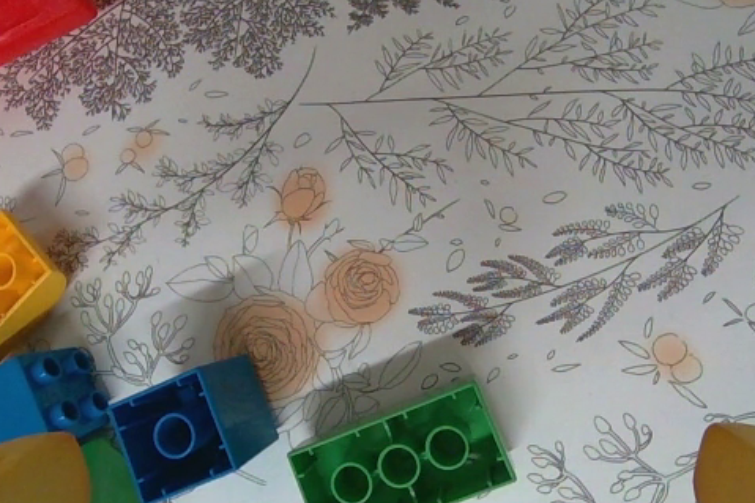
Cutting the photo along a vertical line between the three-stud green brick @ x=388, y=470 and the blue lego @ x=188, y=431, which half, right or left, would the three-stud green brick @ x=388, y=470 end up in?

Right.

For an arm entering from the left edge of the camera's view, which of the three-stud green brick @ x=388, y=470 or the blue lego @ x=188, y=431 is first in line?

The blue lego.

